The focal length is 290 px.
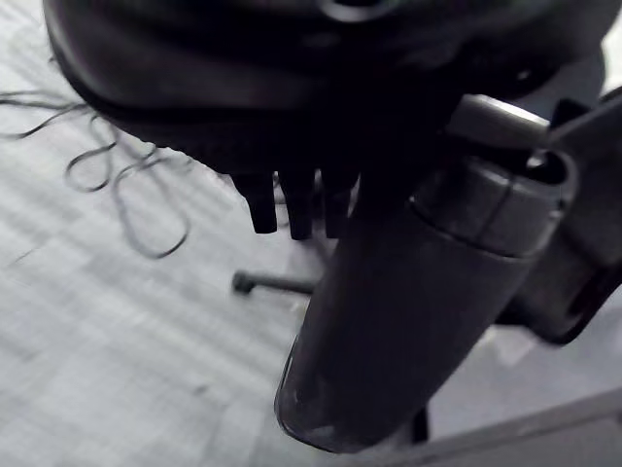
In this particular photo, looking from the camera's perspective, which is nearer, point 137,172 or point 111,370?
point 111,370

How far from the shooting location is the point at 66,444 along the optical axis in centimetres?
47.7

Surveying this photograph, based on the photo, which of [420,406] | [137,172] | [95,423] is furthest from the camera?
[137,172]

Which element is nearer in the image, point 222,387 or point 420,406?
point 420,406

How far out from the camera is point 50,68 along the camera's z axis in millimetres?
823

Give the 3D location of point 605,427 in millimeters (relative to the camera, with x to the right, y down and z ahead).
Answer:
(194, 125, 203)

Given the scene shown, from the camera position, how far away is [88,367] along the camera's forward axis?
0.55m

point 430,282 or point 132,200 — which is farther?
point 132,200

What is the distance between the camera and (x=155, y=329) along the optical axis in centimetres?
65.8

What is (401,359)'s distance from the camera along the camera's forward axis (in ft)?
0.22

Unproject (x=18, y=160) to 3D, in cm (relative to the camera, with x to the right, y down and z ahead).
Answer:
(-68.5, -19.2, 65.0)

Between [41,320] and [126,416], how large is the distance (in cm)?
23.6

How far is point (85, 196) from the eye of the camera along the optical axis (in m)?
0.71

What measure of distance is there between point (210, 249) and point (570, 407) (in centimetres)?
84.1

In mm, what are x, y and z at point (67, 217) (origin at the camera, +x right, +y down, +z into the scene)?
(-578, -64, 659)

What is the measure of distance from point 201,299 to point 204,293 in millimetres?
20

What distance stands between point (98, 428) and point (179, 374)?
157 mm

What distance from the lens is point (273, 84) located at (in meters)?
0.05

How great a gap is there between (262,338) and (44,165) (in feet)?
2.19

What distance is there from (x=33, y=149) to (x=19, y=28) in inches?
18.54

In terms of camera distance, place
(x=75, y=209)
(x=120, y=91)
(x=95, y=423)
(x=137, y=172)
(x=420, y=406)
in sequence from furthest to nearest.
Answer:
(x=137, y=172) → (x=75, y=209) → (x=95, y=423) → (x=420, y=406) → (x=120, y=91)

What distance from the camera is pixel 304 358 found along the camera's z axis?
7.6cm

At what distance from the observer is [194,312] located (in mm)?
737
